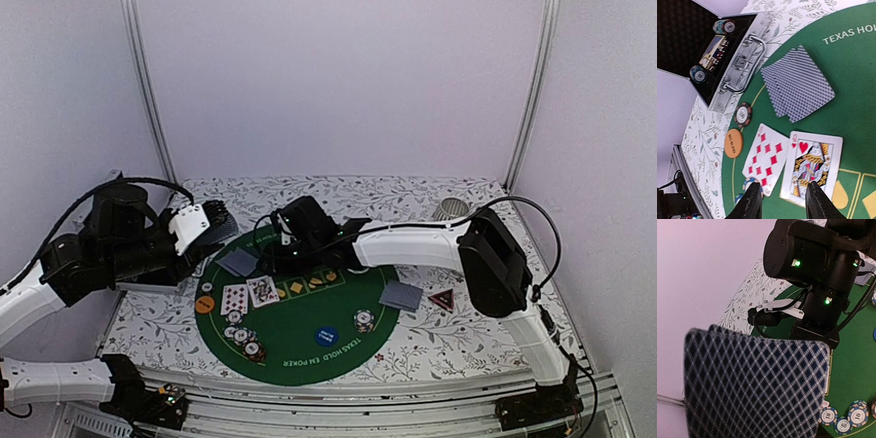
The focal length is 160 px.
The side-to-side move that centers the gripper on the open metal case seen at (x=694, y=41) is 238 mm left.
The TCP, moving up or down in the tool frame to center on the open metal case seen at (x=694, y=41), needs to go 104 mm up.
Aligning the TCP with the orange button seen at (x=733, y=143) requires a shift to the left.
